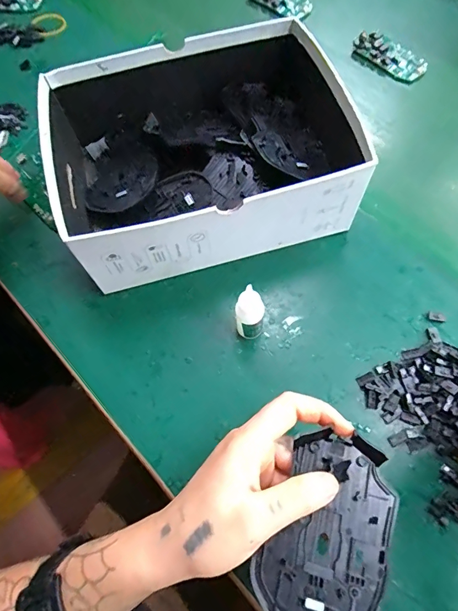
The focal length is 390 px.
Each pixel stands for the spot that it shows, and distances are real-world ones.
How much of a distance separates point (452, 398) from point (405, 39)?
464mm

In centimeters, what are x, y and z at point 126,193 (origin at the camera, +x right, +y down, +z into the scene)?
(-9.7, -10.5, 36.6)

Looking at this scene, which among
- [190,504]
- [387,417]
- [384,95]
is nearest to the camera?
[190,504]

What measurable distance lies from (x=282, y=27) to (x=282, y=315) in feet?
0.889

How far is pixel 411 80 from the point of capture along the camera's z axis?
46.8 centimetres

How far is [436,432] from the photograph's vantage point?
0.292 m

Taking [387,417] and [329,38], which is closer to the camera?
[387,417]

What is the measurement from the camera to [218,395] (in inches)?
12.50

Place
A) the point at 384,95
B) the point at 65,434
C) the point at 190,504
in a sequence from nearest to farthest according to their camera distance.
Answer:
the point at 190,504 < the point at 384,95 < the point at 65,434

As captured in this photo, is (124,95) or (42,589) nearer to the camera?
(42,589)

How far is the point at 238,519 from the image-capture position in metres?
0.214

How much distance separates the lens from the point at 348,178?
0.295 metres

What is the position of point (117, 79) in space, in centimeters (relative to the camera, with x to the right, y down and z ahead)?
(-10.6, -21.5, 37.3)

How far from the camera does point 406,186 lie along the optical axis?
399 millimetres

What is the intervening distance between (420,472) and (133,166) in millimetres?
362

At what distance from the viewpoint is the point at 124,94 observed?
1.260 ft

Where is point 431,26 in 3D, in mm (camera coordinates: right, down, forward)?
(266, -365, 513)

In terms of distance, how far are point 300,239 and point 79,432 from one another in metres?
0.860

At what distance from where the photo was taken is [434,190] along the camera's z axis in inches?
15.64

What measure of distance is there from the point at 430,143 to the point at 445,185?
0.207ft

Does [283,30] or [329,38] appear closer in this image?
[283,30]

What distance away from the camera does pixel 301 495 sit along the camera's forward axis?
222 millimetres

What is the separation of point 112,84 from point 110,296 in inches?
8.04
